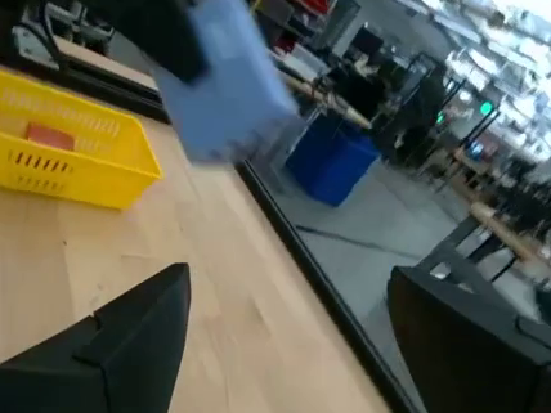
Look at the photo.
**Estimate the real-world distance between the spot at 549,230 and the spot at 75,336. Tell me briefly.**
~9.9 feet

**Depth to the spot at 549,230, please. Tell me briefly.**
Depth: 8.5 feet.

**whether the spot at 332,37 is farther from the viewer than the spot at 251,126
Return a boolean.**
True

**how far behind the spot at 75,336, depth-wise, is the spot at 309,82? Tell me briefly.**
Approximately 8.7 feet.

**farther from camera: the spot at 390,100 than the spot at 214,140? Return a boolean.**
True

